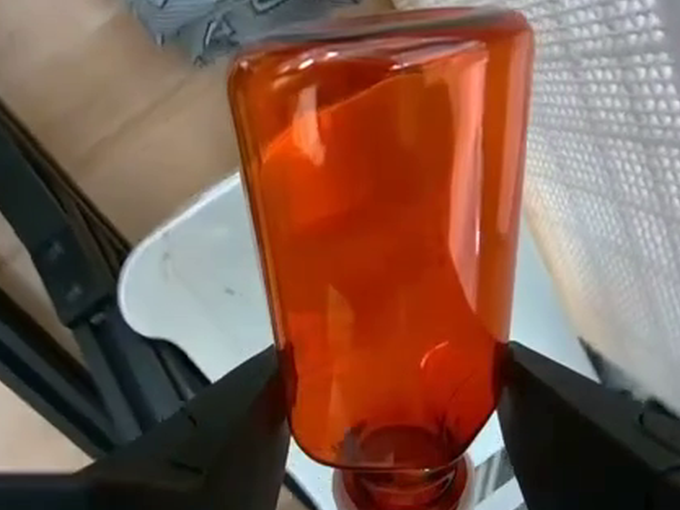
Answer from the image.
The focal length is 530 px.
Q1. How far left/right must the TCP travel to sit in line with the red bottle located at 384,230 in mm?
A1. Left 5 millimetres.

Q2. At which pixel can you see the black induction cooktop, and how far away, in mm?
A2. I don't see any black induction cooktop in this image.

